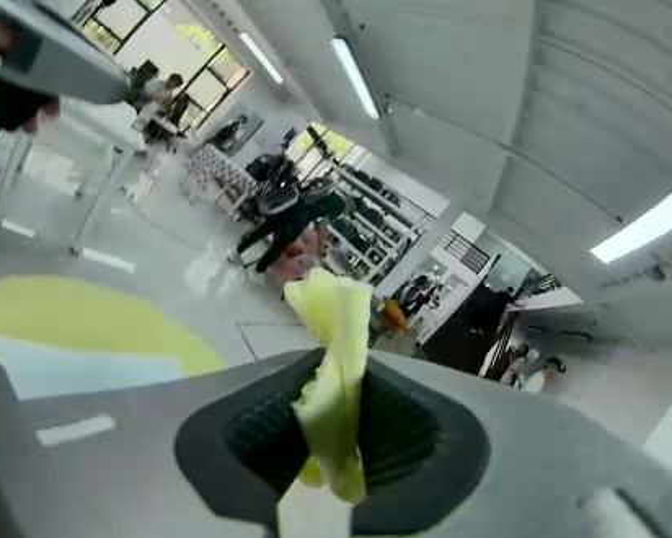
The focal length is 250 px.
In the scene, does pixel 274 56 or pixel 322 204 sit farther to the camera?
pixel 274 56

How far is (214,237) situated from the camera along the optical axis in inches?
110.64

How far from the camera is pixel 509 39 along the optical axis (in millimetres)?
994

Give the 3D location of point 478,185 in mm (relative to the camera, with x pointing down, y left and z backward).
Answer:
(-1106, -1975, -2970)

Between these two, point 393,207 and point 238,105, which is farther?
point 238,105

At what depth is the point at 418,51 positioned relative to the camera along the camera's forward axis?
1650 mm

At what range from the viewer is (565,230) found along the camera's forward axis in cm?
223.1

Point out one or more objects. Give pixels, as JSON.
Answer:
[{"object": "board", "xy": [33, 367]}, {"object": "cloth", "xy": [335, 364]}]

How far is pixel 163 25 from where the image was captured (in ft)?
9.091

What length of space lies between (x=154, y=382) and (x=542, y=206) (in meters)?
3.355

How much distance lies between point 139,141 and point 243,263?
1.996m

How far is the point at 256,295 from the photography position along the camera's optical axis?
2.516 m

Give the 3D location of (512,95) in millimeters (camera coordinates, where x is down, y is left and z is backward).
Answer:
(-1179, -1266, -1242)

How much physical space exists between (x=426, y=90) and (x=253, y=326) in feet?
9.459

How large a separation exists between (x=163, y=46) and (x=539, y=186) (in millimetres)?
6691

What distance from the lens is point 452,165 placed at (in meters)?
3.052

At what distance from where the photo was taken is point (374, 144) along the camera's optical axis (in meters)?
4.078

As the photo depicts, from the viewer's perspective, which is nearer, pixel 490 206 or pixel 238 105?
pixel 490 206
